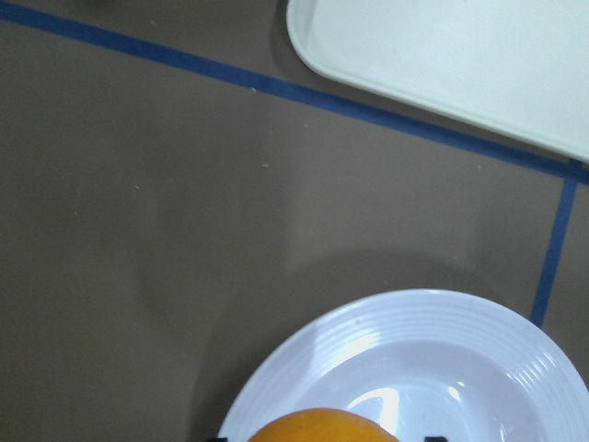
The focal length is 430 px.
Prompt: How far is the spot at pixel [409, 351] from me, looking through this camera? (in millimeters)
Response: 236mm

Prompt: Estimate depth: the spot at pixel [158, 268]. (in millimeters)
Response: 246mm

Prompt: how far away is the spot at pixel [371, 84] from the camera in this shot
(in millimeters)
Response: 244mm

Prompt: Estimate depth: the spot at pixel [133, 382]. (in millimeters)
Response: 245mm

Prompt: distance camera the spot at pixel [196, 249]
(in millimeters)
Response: 248mm

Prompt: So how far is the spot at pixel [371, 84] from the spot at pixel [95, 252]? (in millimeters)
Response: 184mm

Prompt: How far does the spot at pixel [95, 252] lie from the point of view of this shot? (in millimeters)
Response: 242mm

